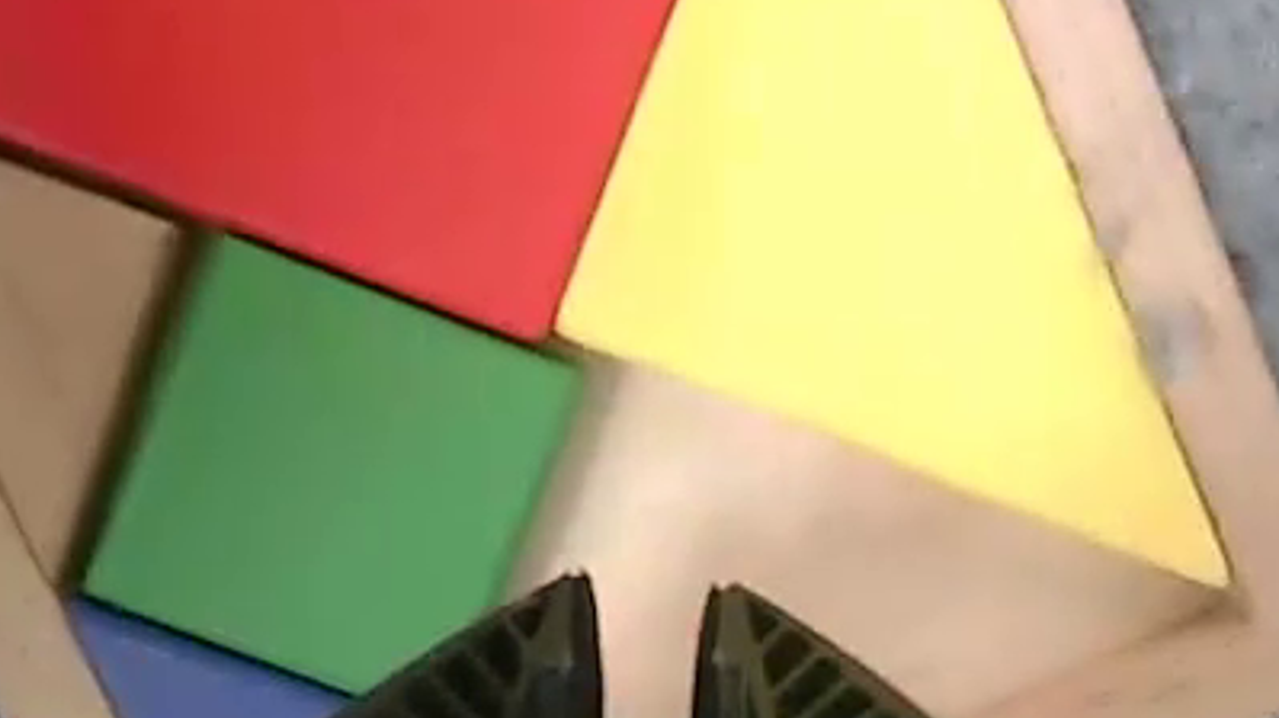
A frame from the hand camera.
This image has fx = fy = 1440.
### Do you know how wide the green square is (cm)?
3.6

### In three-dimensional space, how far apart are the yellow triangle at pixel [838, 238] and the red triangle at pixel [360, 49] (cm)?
4.6

